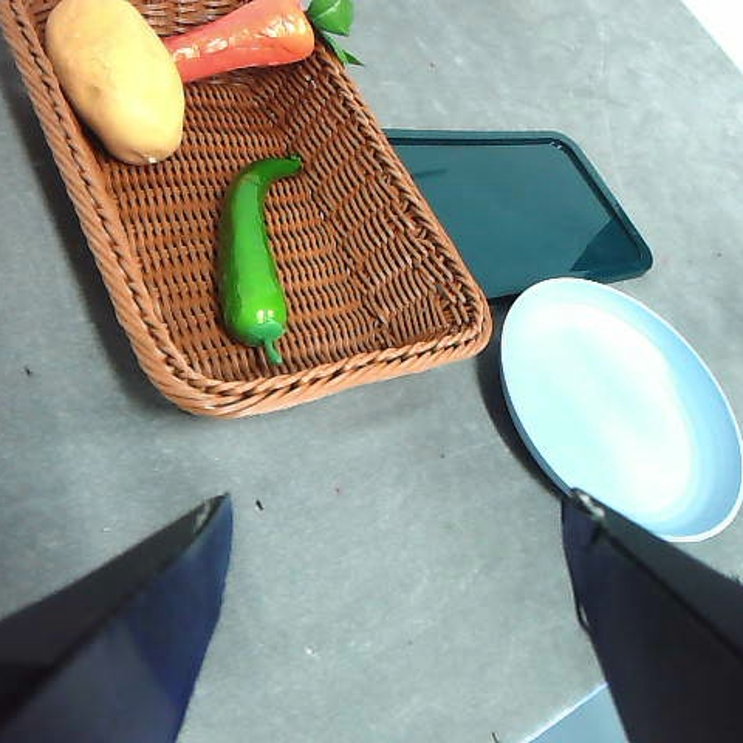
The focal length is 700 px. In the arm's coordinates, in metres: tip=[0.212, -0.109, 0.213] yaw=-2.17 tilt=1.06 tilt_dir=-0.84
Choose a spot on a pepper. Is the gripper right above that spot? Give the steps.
Pepper: pixel (248, 259)
Spot straight below the gripper: (196, 726)
Error right in the picture: about -0.020 m (measured in the arm's xy plane; from this camera angle, the point appears right of the landing spot)
Error up in the picture: about 0.206 m
Picture right, in the arm's axes = (cos(yaw), sin(yaw)) = (cos(-2.17), sin(-2.17)) = (-0.564, -0.826)
Picture up, in the arm's axes = (-sin(yaw), cos(yaw)) = (0.826, -0.564)
Move = error right * picture right + error up * picture up = -0.020 * (-0.564, -0.826) + 0.206 * (0.826, -0.564) = (0.181, -0.100) m
Target = tip + move = (0.212, -0.109) + (0.181, -0.100) = (0.393, -0.209) m
Length of the move = sqrt(0.181^2 + (-0.100)^2) = 0.207 m
Lined up (within 0.02 m)? 0.207 >= 0.02, so no
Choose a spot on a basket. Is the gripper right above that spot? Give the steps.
Basket: pixel (330, 375)
Spot straight below the gripper: (196, 726)
Error right in the picture: about 0.023 m
Error up in the picture: about 0.132 m
Picture right, in the arm's axes = (cos(yaw), sin(yaw)) = (cos(-2.17), sin(-2.17)) = (-0.564, -0.826)
Picture up, in the arm's axes = (-sin(yaw), cos(yaw)) = (0.826, -0.564)
Move = error right * picture right + error up * picture up = 0.023 * (-0.564, -0.826) + 0.132 * (0.826, -0.564) = (0.096, -0.093) m
Target = tip + move = (0.212, -0.109) + (0.096, -0.093) = (0.308, -0.202) m
Length of the move = sqrt(0.096^2 + (-0.093)^2) = 0.134 m
Lined up (within 0.02 m)? 0.134 >= 0.02, so no
